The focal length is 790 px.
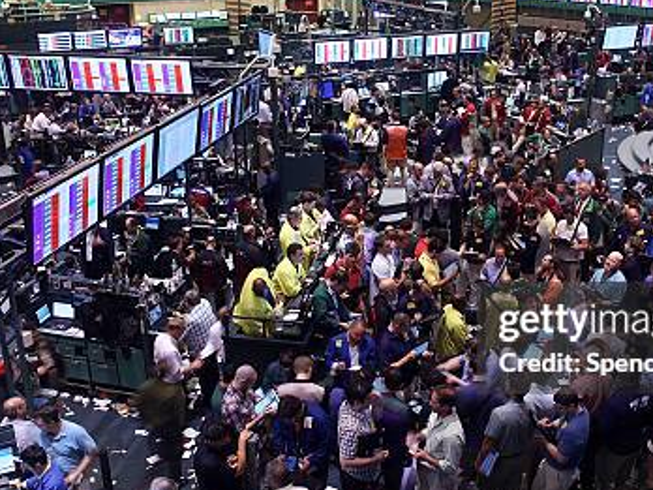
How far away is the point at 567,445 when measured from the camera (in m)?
5.92

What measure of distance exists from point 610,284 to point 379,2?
16315 mm

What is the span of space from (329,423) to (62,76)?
996 centimetres

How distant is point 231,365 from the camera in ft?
27.8

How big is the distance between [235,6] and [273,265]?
2348 centimetres

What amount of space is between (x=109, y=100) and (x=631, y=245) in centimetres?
1240

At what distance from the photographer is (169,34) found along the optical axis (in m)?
23.5

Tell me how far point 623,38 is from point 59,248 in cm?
1594

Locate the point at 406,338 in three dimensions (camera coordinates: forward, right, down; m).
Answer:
(7.58, 0.77, 0.90)

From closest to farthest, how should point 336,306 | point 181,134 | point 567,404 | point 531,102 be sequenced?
point 567,404, point 336,306, point 181,134, point 531,102

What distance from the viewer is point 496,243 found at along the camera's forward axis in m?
9.01

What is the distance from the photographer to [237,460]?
6.07 metres

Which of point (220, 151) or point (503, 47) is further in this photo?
point (503, 47)

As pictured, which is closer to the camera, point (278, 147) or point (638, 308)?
point (638, 308)

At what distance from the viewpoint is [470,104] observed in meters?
16.8

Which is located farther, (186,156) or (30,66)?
(30,66)

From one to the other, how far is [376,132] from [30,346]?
876cm

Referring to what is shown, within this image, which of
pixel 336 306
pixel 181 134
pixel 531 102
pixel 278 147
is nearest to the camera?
pixel 336 306

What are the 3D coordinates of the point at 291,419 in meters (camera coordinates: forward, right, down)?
(6.33, -0.27, 1.38)

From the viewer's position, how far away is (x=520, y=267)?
10.3 m

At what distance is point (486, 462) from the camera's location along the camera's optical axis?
6.15 metres

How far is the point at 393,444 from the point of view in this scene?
6514 mm

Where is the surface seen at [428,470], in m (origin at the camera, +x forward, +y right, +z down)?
(6.22, 0.81, 1.76)
